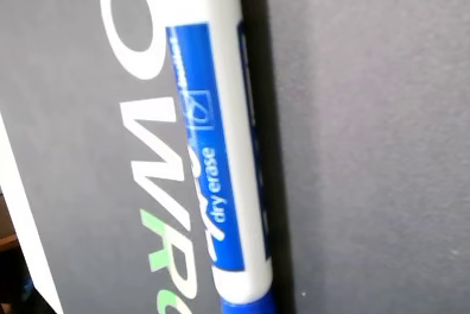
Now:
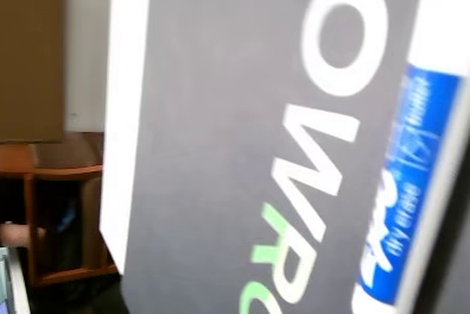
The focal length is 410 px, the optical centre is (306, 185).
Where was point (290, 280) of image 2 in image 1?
[184, 277]
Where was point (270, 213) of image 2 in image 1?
[147, 218]
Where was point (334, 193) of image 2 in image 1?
[182, 178]
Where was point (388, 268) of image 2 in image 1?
[221, 236]
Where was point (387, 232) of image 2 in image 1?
[207, 202]
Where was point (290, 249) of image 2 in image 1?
[173, 247]
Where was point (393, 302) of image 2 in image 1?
[243, 267]
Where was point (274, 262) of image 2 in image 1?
[168, 264]
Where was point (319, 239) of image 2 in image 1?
[189, 228]
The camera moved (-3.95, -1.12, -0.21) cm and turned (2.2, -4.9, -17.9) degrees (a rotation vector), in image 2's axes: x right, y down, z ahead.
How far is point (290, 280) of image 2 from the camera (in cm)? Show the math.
In image 1: (184, 277)
Lens distortion: small
Without the rotation = (184, 277) rotated by (-2.2, 4.9, 17.9) degrees = (196, 255)
Disparity in x = 196 - 290 = -94 px
Pixels from centre = 196 - 306 = -110 px
Depth = (focal length · move right - pixels from centre · move ahead) / disparity = (410 · (-3.95) - (-110) · (-0.21)) / (-94) = (-1619.5 - 23.1) / (-94) = -1642.6 / (-94) = 17.5 cm
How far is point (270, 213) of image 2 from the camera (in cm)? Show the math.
In image 1: (147, 218)
Lens distortion: small
Without the rotation = (147, 218) rotated by (-2.2, 4.9, 17.9) degrees = (181, 189)
Disparity in x = 181 - 270 = -89 px
Pixels from centre = 181 - 306 = -125 px
Depth = (focal length · move right - pixels from centre · move ahead) / disparity = (410 · (-3.95) - (-125) · (-0.21)) / (-89) = (-1619.5 - 26.25) / (-89) = -1645.75 / (-89) = 18.5 cm
